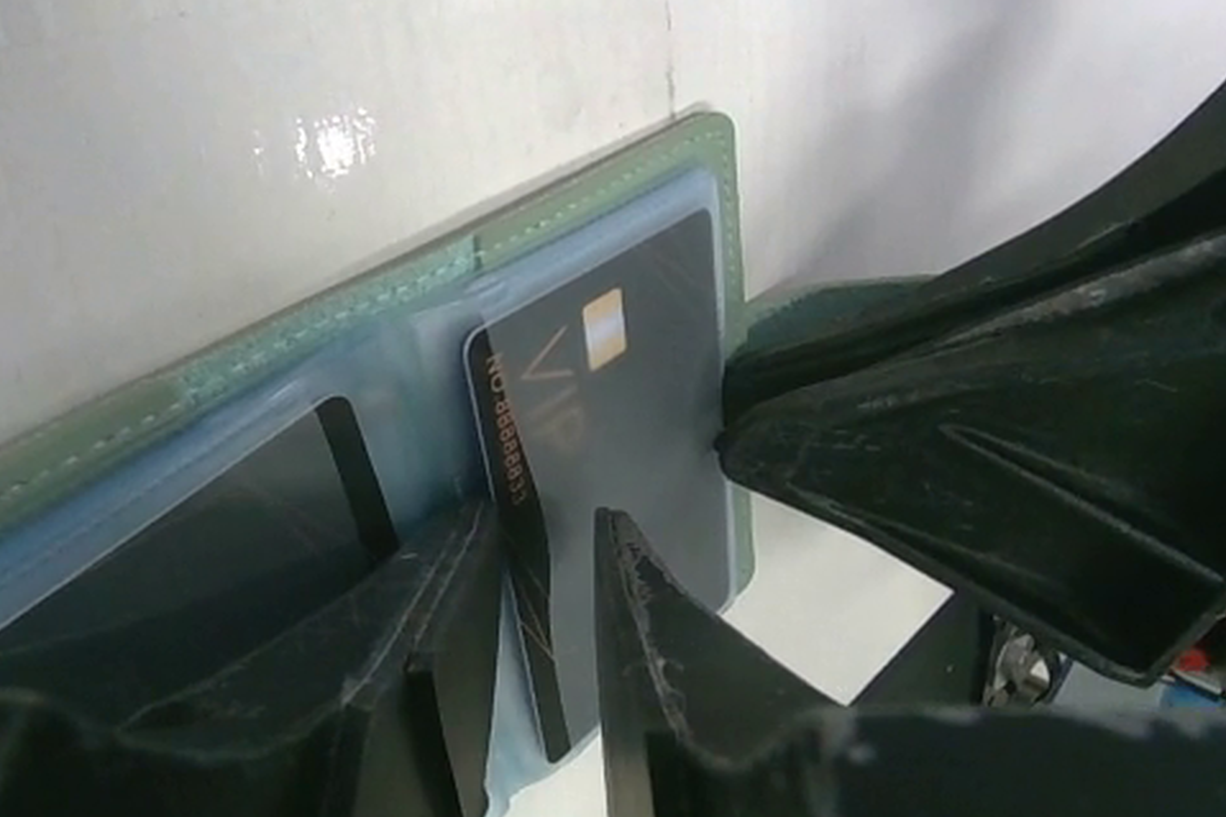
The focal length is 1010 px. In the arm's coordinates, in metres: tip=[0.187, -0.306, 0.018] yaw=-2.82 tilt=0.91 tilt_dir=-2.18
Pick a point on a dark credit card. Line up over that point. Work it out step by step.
Dark credit card: at (625, 388)
Where the gripper would land: (516, 506)
Gap right in the image ≈ 0.025 m
Gap up in the image ≈ 0.013 m
Image right, in the arm's axes = (cos(yaw), sin(yaw)) = (cos(-2.82), sin(-2.82)) = (-0.949, -0.316)
Image up, in the arm's axes = (-sin(yaw), cos(yaw)) = (0.316, -0.949)
Move = gap right × image right + gap up × image up = 0.025 × (-0.949, -0.316) + 0.013 × (0.316, -0.949) = (-0.020, -0.020) m
Goal = tip + move = (0.187, -0.306) + (-0.020, -0.020) = (0.167, -0.326) m
Length of the move = √((-0.020)² + (-0.020)²) = 0.028 m
Lined up to begin with (within 0.02 m)? 0.028 ≥ 0.02, so no
